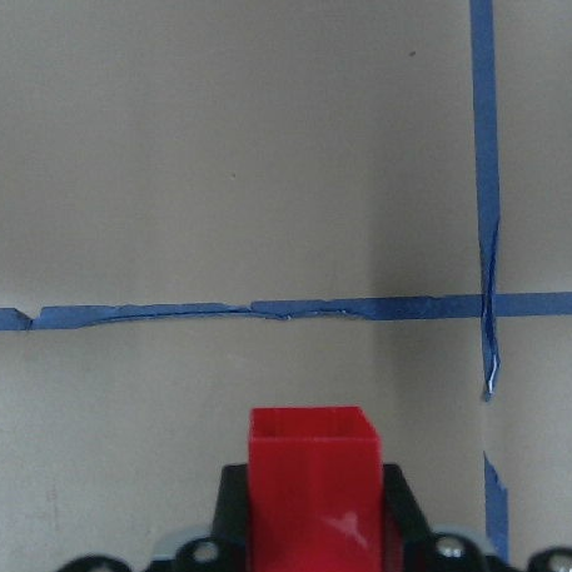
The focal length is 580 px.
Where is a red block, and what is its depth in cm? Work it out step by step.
Position in the image: (313, 456)
Opposite edges: (249, 498), (382, 498)
Span in the image = 382 - 249 = 133 px
True span ≈ 3.1 cm
Depth = focal length · true span / span in the image = 580 · 3.1 / 133 = 13.5 cm
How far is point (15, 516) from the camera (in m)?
0.250
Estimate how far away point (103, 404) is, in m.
0.251
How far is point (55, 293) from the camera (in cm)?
24.9
